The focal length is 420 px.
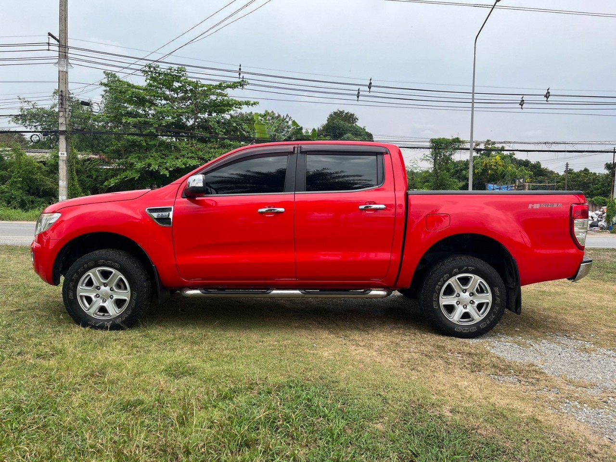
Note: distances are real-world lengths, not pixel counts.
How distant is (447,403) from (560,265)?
2087 mm

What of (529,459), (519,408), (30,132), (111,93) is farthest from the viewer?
(111,93)

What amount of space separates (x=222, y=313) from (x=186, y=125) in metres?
19.9

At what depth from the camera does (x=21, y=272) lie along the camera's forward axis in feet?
21.2

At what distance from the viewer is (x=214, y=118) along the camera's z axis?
74.6ft

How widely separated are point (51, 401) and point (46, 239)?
2.08 meters

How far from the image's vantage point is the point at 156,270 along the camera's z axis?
3965 mm

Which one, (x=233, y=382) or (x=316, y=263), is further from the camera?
(x=316, y=263)

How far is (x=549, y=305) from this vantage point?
17.5 ft

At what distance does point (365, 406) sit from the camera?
252cm

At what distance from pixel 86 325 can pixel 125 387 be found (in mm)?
1570

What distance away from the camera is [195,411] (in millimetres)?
2350

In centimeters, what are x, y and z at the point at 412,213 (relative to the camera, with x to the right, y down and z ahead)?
(97, -16, 389)

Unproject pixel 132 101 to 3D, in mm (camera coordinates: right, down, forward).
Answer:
(-9312, -6866, 22266)

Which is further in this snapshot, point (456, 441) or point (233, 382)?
point (233, 382)

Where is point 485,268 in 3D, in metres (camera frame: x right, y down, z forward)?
(1.65, 0.35, 3.90)

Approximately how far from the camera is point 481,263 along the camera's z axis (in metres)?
3.92

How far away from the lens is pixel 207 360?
125 inches

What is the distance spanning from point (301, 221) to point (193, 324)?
60.3 inches

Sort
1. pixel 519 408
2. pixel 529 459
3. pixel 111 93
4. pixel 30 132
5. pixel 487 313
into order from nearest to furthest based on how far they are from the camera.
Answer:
pixel 529 459, pixel 519 408, pixel 487 313, pixel 30 132, pixel 111 93

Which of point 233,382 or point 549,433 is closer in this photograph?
point 549,433

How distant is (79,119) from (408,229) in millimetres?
37204

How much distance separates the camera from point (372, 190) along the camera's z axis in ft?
13.0
